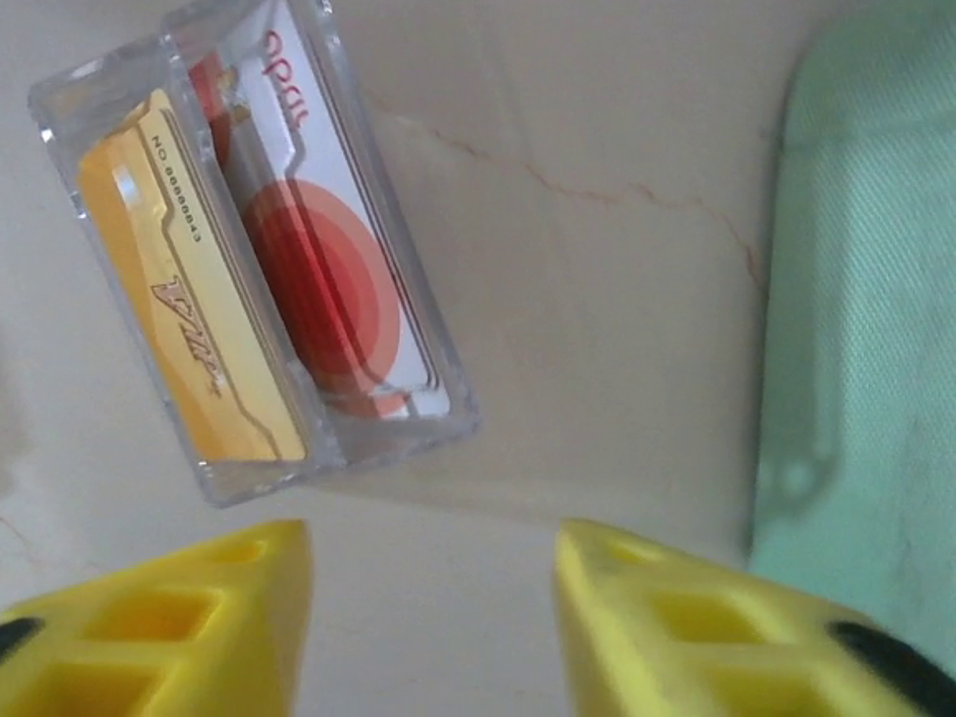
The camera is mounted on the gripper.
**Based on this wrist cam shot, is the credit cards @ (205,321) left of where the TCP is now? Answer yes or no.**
Yes

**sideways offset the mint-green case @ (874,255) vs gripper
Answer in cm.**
11.4 right

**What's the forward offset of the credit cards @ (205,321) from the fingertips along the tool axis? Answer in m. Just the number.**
0.072

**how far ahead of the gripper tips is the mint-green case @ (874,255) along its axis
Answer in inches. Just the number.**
3.5

